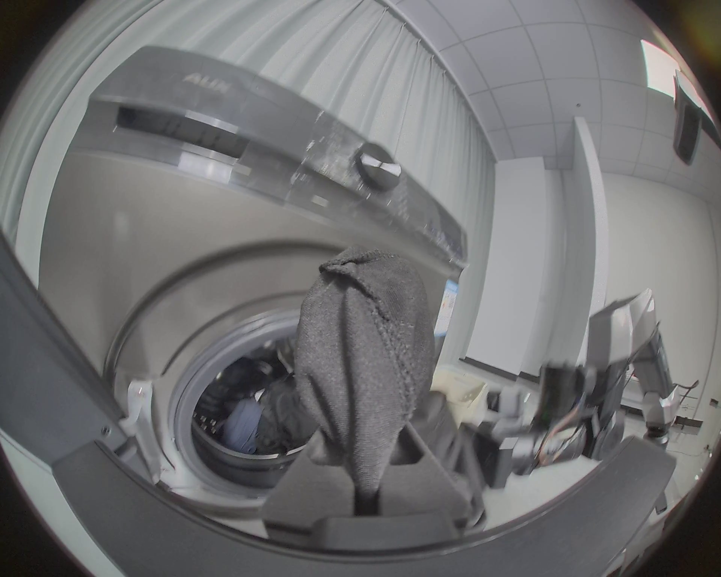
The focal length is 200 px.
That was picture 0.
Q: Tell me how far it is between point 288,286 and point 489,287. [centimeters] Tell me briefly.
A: Point 288,286 and point 489,287 sit about 262 centimetres from each other.
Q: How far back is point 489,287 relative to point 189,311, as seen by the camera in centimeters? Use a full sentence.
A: Point 489,287 sits deeper in the scene than point 189,311, by 205 centimetres.
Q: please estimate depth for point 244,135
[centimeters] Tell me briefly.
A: From the lens, point 244,135 is about 11 centimetres away.
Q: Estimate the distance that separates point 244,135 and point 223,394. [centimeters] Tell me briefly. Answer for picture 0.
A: Point 244,135 and point 223,394 are 56 centimetres apart.
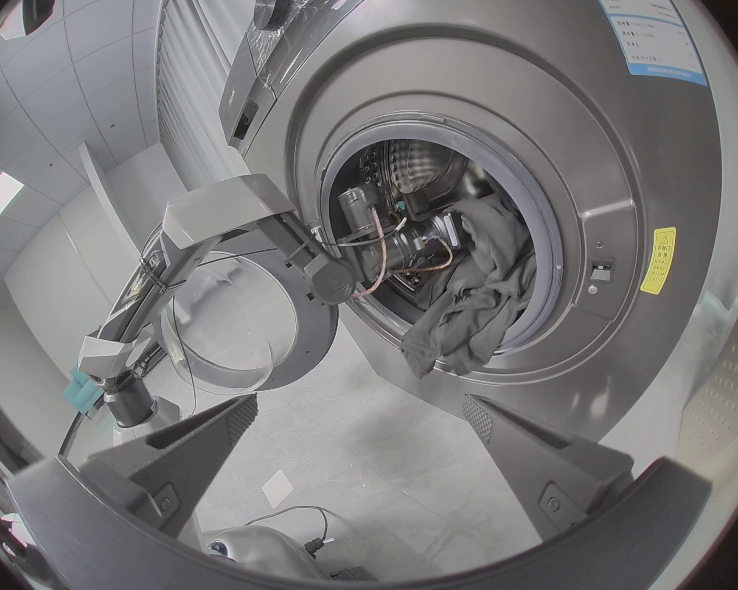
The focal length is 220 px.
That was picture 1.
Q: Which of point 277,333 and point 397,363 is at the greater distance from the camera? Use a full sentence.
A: Comparing point 397,363 and point 277,333, the more distant object is point 397,363.
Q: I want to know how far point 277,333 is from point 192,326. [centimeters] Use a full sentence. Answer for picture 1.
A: The real-world distance between point 277,333 and point 192,326 is approximately 19 centimetres.
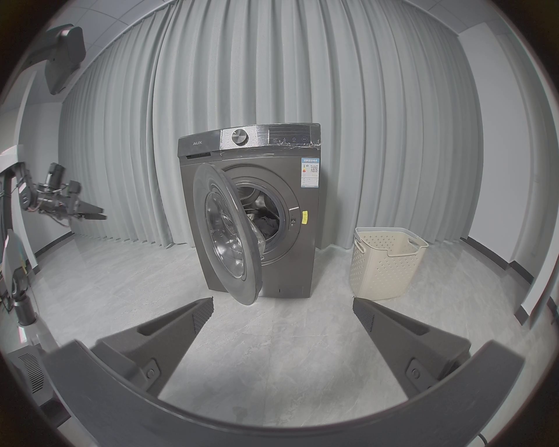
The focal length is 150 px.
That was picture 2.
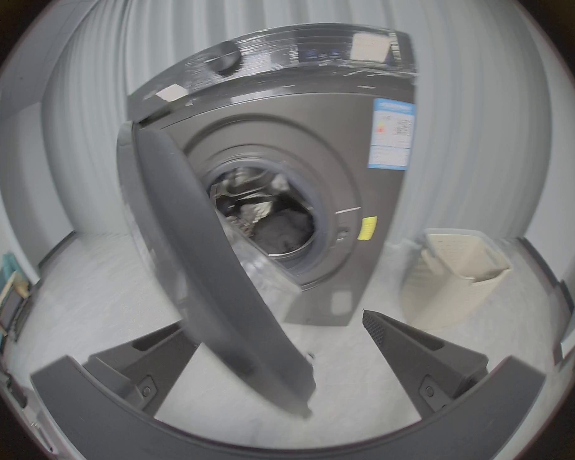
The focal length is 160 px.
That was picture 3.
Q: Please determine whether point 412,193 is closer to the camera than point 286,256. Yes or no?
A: No.
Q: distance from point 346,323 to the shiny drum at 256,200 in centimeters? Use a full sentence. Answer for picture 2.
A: The distance of point 346,323 from the shiny drum at 256,200 is about 81 centimetres.
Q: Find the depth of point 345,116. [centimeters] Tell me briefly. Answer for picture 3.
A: The camera's distance to point 345,116 comes out to 20 centimetres.
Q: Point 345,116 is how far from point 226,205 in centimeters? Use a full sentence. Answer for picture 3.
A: Point 345,116 lies at a distance from point 226,205 of about 57 centimetres.
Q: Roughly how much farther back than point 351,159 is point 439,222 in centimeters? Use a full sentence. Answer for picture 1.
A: From the camera, point 439,222 is more distant than point 351,159 by 7 centimetres.
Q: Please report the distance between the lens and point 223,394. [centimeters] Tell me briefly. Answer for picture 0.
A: Point 223,394 appears at a camera distance of 40 centimetres.
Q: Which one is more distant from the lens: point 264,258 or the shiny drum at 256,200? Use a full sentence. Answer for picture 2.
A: Checking point 264,258 against the shiny drum at 256,200, the farther from the camera turns out to be the shiny drum at 256,200.
